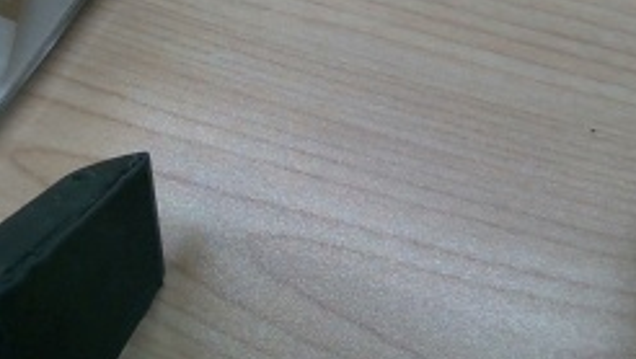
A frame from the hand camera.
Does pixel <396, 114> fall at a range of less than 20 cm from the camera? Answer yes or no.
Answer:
yes
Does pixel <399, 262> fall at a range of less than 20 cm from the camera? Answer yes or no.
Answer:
yes
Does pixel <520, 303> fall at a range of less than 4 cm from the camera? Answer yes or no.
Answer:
no
